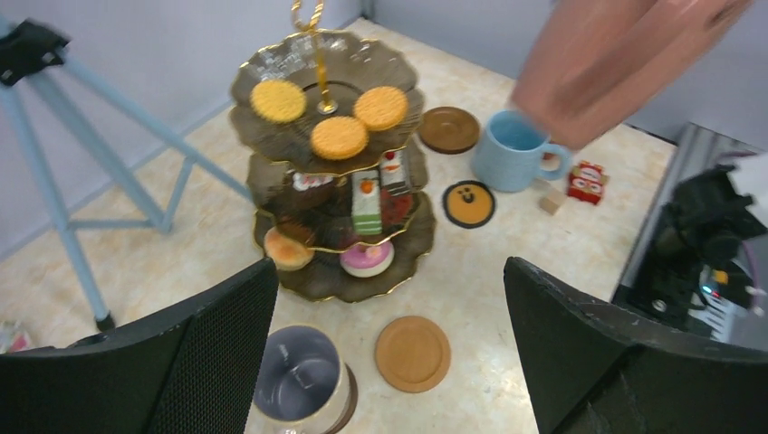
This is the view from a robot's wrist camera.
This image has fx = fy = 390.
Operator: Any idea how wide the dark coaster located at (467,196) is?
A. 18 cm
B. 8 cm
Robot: B.
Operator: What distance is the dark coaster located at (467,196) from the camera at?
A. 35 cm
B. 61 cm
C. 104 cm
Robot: B.
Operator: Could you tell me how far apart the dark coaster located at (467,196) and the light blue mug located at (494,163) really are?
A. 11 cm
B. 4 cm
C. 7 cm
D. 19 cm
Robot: C.
